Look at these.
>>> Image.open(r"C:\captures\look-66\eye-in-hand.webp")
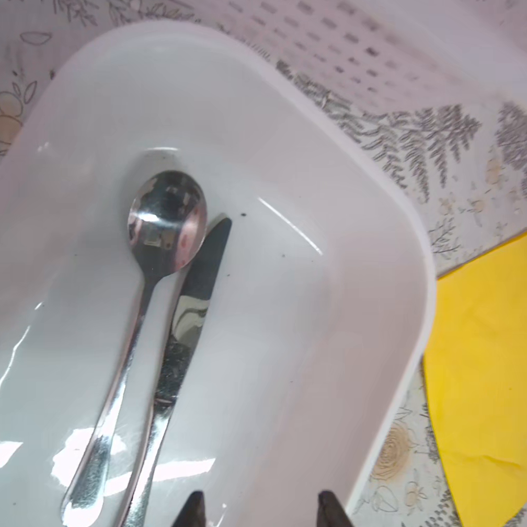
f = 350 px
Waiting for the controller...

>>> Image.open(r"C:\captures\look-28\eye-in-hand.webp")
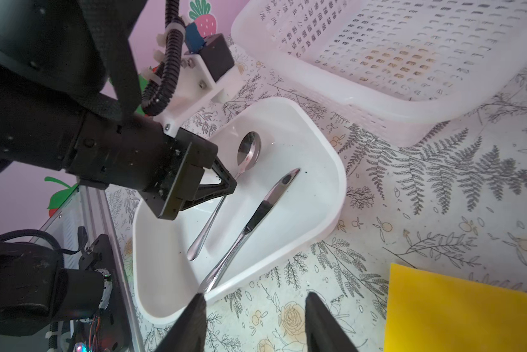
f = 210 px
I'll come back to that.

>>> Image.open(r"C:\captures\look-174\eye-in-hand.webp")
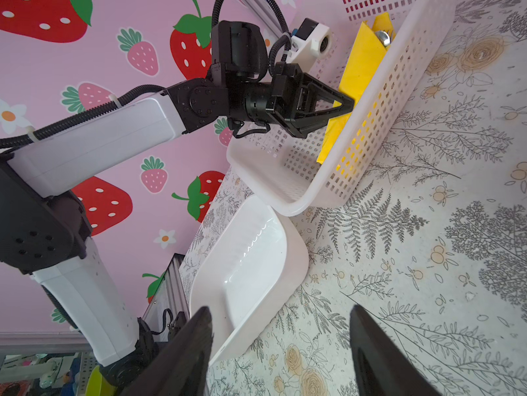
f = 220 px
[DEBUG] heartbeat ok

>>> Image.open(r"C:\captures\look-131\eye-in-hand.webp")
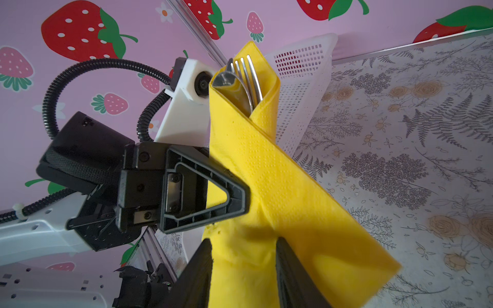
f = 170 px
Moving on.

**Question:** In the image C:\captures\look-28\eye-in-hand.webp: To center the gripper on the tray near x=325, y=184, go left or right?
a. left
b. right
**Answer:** b. right

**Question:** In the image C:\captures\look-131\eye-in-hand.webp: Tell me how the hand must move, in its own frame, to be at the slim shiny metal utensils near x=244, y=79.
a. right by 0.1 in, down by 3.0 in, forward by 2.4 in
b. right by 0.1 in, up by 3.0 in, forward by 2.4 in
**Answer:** b. right by 0.1 in, up by 3.0 in, forward by 2.4 in

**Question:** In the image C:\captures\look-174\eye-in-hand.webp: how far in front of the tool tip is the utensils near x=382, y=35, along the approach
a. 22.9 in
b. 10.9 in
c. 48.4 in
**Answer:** b. 10.9 in

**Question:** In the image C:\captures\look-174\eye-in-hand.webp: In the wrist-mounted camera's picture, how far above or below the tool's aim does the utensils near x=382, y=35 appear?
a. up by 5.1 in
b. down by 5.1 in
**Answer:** a. up by 5.1 in

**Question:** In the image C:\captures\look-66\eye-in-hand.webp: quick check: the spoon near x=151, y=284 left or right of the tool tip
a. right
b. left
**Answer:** b. left

